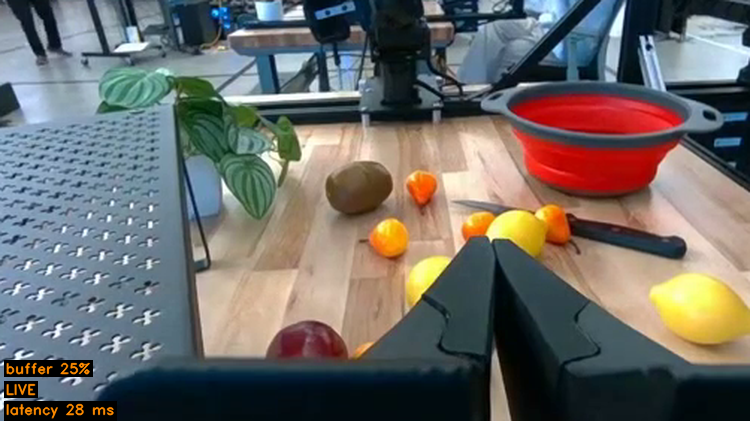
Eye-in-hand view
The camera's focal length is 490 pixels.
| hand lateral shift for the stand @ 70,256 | left 13.9 cm |
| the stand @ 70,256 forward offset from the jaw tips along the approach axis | 4.8 cm |
